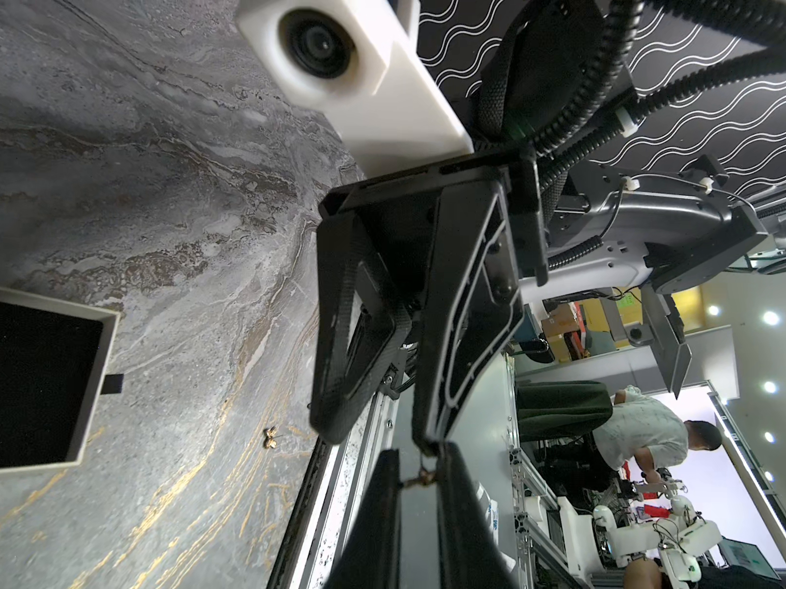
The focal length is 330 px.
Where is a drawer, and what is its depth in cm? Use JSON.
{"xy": [102, 352], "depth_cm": 18.4}
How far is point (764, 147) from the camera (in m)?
0.556
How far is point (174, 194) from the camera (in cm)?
27.1
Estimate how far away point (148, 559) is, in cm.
19.1
